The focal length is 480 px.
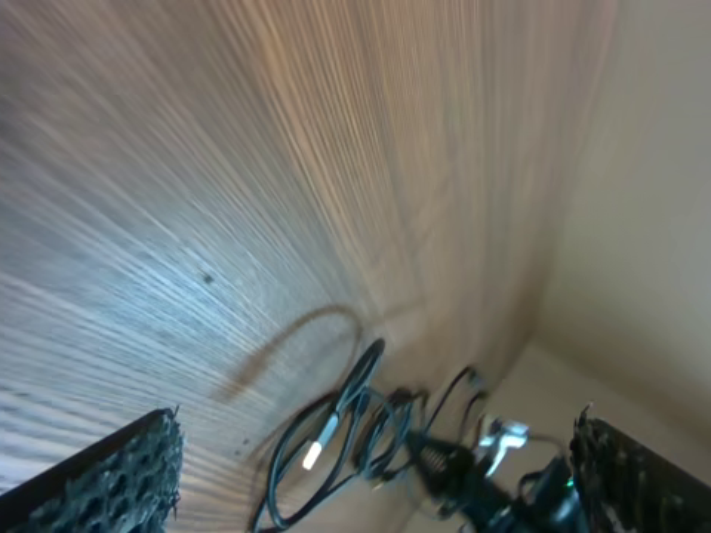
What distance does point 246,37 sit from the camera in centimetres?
15.4

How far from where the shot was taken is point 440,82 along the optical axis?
0.26m

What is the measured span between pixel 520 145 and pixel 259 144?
29.4 cm

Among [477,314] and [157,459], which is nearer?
[157,459]

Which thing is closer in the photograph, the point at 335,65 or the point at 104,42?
the point at 104,42

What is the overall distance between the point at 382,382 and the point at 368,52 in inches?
11.71

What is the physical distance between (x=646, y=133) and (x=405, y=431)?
17.75 inches

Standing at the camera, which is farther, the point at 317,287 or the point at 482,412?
the point at 482,412

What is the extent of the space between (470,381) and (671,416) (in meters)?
0.60

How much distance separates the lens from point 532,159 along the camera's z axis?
453 millimetres

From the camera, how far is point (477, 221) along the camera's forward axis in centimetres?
41.5

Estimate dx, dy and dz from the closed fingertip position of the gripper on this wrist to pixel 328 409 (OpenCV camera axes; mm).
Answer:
(-25, 72, 262)

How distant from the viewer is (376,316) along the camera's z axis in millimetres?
342

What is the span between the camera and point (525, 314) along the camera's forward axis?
900 millimetres

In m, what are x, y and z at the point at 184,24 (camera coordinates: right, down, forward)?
(-0.048, -0.068, 0.137)

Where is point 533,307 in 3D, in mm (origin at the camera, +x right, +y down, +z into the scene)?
(355, 81, 936)

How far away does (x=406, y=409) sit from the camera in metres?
0.54

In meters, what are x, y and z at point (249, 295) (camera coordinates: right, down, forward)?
(-0.047, 0.013, 0.219)

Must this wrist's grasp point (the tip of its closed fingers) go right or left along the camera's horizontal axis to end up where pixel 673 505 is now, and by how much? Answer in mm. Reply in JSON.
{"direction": "right", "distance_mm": 39}

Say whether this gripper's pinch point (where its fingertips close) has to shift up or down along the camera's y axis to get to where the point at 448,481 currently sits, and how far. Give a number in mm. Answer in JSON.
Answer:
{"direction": "down", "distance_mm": 212}

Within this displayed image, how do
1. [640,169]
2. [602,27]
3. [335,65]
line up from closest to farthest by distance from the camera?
1. [335,65]
2. [602,27]
3. [640,169]

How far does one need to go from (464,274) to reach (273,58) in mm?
331

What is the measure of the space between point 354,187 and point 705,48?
1.320 ft

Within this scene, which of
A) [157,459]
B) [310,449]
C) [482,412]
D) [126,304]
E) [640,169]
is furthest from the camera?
[482,412]

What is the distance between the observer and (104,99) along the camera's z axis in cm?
13.1

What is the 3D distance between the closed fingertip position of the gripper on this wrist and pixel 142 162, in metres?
0.11

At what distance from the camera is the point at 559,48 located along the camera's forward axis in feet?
1.20
